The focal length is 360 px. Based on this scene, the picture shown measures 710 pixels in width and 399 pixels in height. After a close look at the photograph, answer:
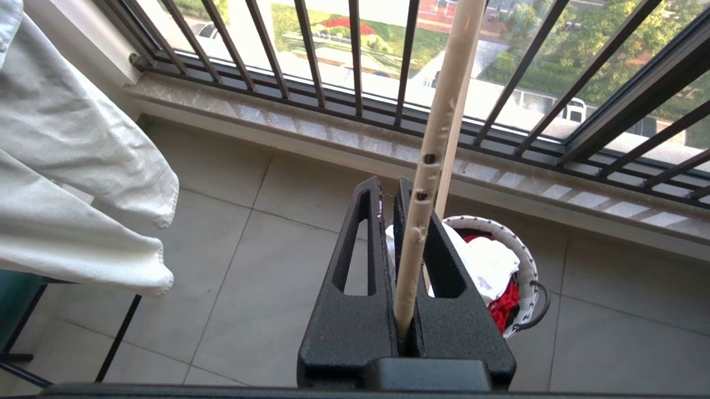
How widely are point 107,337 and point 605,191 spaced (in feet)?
5.83

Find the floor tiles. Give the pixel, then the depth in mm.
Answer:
[266, 221], 1385 mm

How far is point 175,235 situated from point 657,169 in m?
1.62

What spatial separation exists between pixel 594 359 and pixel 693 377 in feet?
1.00

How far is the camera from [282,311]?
1.30 m

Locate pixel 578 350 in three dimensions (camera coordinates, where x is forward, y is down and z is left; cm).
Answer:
(121.9, 49.8, -76.1)

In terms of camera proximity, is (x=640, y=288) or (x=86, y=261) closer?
(x=86, y=261)

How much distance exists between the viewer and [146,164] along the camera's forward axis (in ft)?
2.94

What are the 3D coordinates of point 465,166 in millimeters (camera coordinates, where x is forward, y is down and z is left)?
(1131, -117, -347)

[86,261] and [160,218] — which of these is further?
[160,218]

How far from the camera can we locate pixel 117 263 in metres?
0.81

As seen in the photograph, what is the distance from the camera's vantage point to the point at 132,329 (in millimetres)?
1327

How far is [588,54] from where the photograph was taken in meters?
0.72

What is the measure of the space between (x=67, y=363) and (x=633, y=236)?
2.05m

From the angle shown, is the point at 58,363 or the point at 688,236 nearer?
the point at 688,236

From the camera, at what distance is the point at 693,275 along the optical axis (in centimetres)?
125.1

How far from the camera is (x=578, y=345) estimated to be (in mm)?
1222

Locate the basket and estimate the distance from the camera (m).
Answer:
[524, 266], 0.989 m

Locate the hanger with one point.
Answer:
[427, 183]

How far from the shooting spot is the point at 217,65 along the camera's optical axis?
1.21 metres
